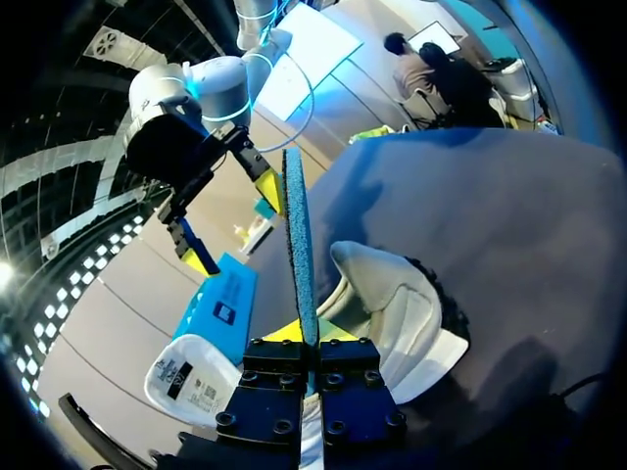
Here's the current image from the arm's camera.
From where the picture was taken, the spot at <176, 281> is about 79.2 in away.
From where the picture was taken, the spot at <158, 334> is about 58.2 in away.
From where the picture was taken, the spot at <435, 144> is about 12.6 in away.
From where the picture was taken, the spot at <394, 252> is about 10.1 in away.
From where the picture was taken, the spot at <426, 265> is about 7.8 in away.
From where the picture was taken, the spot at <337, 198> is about 22.0 in away.
